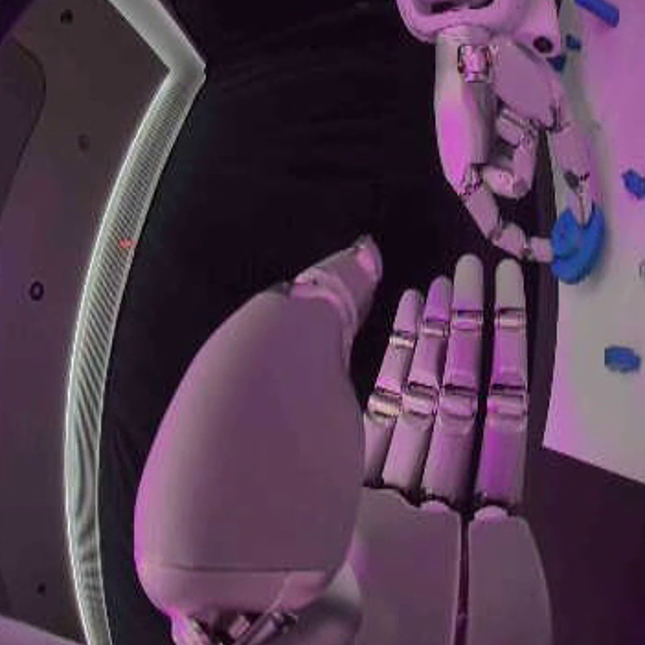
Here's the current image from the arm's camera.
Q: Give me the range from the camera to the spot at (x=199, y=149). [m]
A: 0.928 m.
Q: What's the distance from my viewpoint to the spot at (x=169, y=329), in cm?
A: 74.2 cm.
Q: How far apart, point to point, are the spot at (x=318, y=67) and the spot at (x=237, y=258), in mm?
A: 713 mm.
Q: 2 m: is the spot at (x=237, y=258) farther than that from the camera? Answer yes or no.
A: No.
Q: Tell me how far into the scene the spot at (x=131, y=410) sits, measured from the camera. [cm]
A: 75.0 cm.
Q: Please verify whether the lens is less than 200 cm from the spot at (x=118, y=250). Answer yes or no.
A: Yes.
